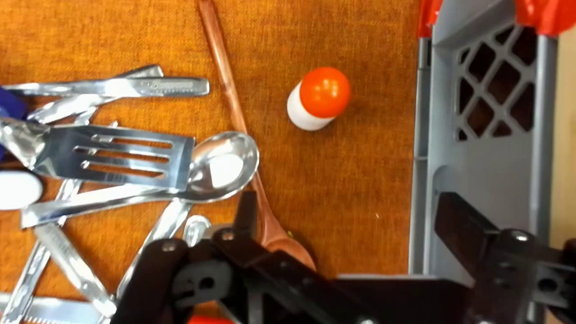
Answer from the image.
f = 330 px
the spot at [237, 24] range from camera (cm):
24
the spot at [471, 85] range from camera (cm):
19
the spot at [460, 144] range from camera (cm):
20
